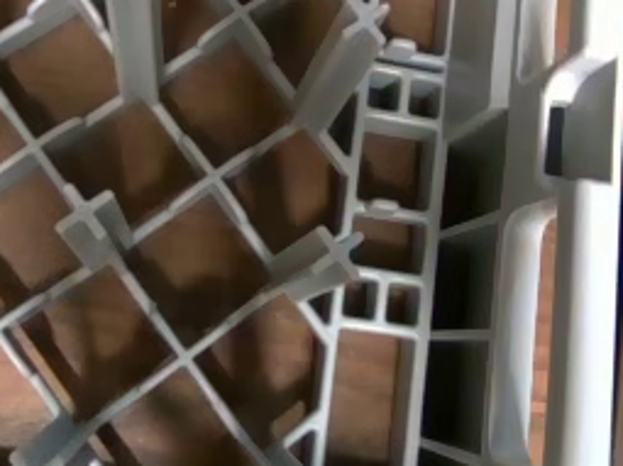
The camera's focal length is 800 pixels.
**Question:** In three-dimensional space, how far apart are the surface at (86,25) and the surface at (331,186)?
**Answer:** ~9.6 centimeters

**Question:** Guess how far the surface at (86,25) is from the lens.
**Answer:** ~25.5 centimeters

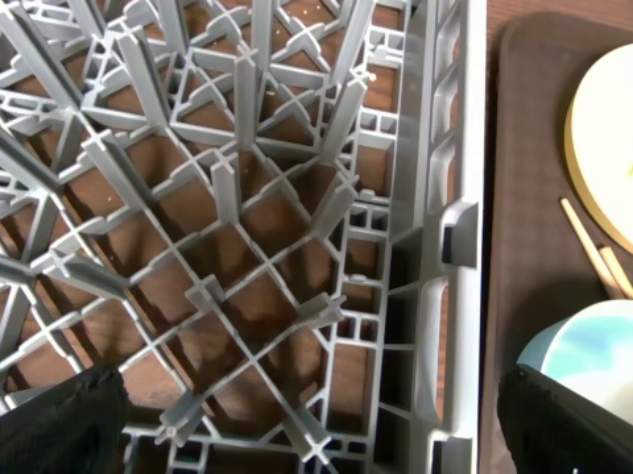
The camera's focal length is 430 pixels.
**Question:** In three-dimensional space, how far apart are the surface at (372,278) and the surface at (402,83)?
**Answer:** ~13.5 centimeters

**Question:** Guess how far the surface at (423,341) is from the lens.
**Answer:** ~20.4 centimeters

